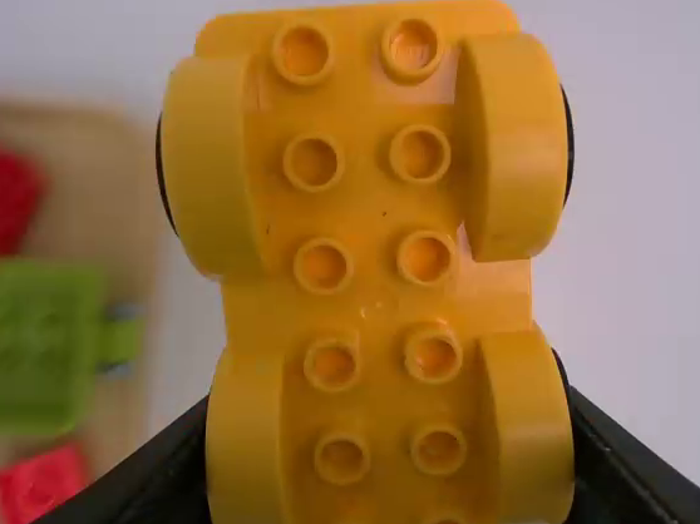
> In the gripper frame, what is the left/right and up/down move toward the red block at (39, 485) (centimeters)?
15.0 centimeters to the left, 11.5 centimeters down
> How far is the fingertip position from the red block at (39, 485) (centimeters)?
20.2 centimeters
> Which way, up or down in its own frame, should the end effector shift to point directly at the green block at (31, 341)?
down
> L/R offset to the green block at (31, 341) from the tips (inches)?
5.6 inches to the left
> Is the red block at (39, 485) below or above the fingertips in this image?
below
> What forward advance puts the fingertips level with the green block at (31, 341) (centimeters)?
8.7 centimeters
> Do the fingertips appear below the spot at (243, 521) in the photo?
no
